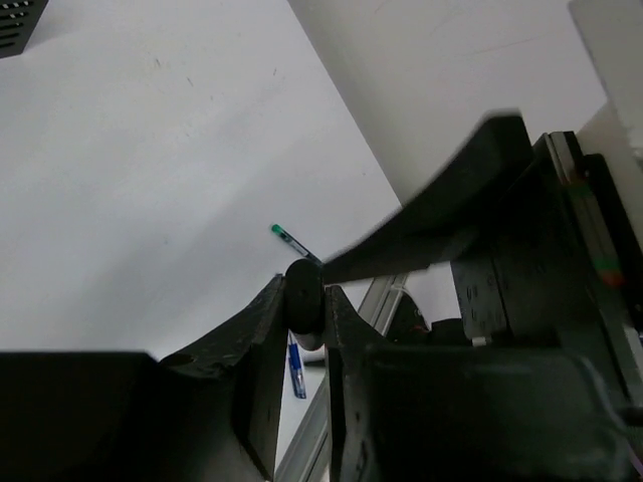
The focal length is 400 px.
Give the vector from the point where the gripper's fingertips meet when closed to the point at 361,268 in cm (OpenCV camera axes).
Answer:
(2.3, -0.6, 2.1)

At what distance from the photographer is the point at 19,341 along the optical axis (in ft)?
0.91

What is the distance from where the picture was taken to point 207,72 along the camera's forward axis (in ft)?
1.49

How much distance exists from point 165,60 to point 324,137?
9.95 inches

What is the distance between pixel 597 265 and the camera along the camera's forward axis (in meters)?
0.10

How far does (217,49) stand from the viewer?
47.1 centimetres

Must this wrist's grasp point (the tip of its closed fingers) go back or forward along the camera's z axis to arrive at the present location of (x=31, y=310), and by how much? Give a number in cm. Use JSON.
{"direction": "forward", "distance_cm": 13.6}

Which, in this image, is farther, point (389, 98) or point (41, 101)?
point (389, 98)

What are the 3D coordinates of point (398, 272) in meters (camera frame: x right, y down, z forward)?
(0.035, 0.013, 0.180)

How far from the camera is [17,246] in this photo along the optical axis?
286 mm

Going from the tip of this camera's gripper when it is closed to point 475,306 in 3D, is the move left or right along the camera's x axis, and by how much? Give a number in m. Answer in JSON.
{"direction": "right", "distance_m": 0.073}

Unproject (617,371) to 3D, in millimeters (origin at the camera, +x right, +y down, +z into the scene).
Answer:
(72, 31, 95)

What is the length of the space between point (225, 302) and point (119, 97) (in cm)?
22.2

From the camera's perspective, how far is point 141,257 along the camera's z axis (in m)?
0.35

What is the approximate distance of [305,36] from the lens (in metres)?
0.61

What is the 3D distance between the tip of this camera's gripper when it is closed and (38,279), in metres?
0.25

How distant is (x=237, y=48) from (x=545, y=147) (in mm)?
470

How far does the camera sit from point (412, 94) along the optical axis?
2.177 feet

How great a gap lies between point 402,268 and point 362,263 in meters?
0.02

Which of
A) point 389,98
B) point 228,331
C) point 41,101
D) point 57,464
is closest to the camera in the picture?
point 57,464

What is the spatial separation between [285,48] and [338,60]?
0.456ft

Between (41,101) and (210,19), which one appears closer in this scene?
(41,101)

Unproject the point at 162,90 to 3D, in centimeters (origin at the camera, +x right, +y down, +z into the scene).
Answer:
(-16.4, -15.8, 40.3)

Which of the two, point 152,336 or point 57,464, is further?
point 152,336

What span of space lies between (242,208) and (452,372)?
436 millimetres

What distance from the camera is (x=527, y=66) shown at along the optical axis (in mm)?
562

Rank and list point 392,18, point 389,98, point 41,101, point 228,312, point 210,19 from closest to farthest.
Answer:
point 41,101
point 228,312
point 210,19
point 392,18
point 389,98
